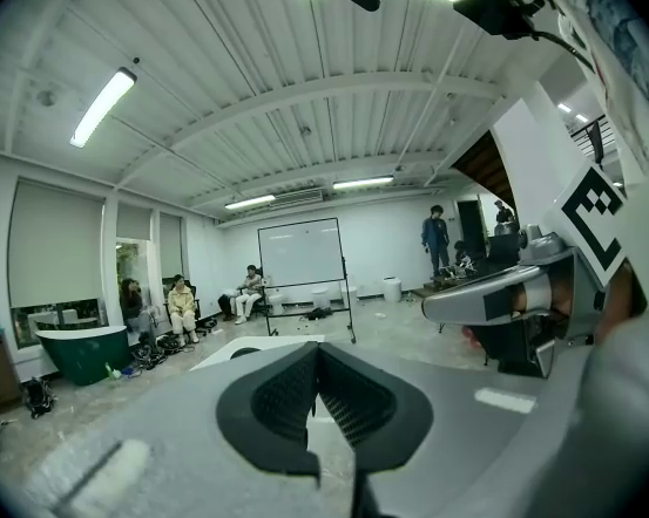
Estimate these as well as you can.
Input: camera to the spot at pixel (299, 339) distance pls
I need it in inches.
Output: 48.0 in.
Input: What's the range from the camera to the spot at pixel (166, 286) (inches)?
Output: 109.7 in.
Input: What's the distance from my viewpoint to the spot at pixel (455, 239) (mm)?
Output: 4076 mm.
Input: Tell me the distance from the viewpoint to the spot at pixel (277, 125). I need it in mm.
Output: 1841 mm.
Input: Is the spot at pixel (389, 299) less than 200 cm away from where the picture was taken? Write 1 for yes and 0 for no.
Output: 0
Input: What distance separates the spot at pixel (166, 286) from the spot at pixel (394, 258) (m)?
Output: 5.136 m.
